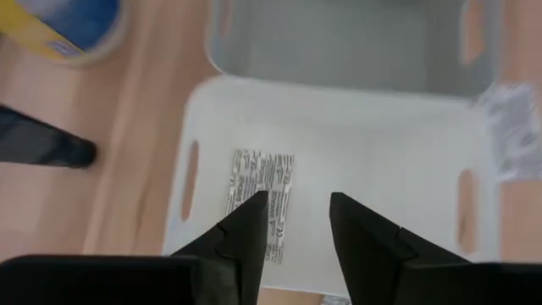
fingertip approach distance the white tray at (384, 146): 5 in
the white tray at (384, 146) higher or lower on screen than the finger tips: Higher
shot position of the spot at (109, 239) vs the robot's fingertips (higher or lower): Lower
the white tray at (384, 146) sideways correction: Right: 3 in
